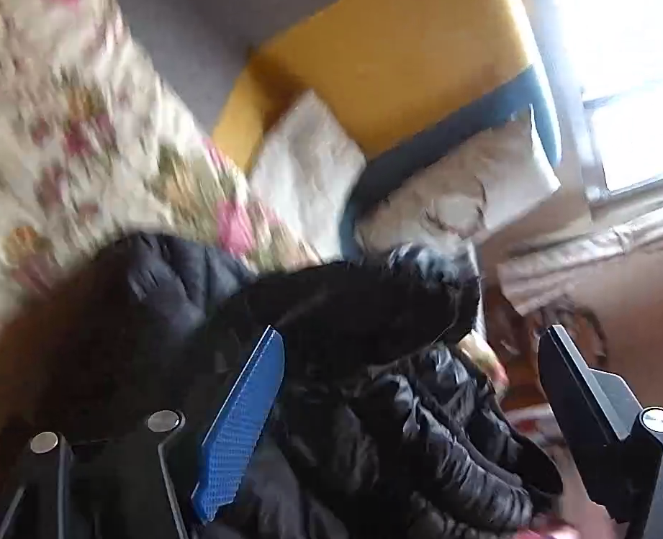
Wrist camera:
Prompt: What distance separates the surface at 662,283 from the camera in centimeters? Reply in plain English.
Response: Maybe 205.8 cm.

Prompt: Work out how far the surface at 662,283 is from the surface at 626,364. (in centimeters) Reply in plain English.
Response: Roughly 107.8 cm.

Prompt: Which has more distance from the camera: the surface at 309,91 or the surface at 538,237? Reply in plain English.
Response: The surface at 538,237, it's more distant.

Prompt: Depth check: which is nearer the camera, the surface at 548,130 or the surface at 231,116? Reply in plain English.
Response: the surface at 231,116

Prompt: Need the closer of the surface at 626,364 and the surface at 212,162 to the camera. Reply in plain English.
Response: The nearer one is the surface at 212,162.

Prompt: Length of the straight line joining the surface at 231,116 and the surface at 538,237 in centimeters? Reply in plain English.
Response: I get 146.5 cm.

